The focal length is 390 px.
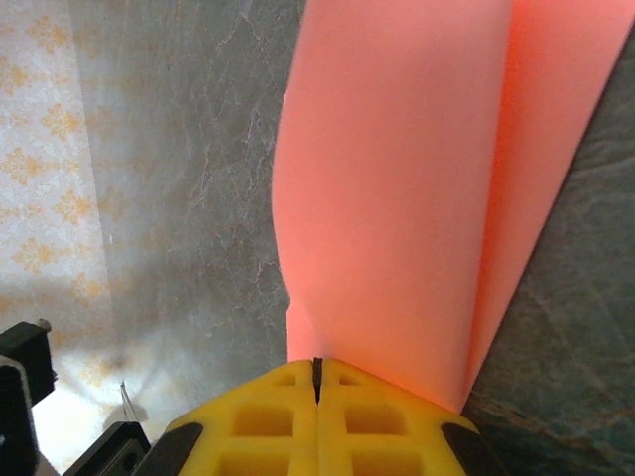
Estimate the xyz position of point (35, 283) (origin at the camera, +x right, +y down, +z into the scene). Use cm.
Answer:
(-45.9, 7.8, 61.6)

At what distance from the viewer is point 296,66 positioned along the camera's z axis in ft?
0.313

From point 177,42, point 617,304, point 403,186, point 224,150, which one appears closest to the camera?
point 617,304

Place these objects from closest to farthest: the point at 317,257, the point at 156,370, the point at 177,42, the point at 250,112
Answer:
the point at 317,257 → the point at 250,112 → the point at 177,42 → the point at 156,370

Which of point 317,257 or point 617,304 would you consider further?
point 317,257

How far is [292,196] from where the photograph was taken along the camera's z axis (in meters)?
0.102

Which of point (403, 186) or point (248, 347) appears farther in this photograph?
point (248, 347)

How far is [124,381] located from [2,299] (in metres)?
0.223

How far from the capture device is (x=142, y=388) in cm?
43.7

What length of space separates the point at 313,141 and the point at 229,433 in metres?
0.063

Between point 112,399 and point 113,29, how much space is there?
0.623m

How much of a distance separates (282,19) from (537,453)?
0.108 metres

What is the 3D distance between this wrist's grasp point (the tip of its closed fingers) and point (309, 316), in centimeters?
1.6

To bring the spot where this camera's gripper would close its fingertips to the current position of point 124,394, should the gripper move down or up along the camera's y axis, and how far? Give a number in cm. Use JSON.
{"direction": "down", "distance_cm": 23.1}

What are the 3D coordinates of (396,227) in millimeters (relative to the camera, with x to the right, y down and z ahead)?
(14, -1, 72)

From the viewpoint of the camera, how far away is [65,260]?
639mm

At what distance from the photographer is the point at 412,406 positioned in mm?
70

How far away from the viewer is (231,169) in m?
0.140

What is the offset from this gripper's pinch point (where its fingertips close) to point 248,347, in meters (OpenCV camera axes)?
(-0.029, 0.008, 0.056)

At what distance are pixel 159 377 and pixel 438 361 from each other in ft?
1.075

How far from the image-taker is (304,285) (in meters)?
0.102

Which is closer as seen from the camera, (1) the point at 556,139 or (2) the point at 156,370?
(1) the point at 556,139

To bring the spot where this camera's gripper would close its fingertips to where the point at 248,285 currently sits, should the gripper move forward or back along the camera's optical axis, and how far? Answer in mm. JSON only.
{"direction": "forward", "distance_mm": 47}

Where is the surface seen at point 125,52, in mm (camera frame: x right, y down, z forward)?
(-139, -129, 272)

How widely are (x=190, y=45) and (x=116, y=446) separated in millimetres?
160

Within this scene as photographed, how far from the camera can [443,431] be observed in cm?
6.2

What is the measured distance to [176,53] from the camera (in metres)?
0.177
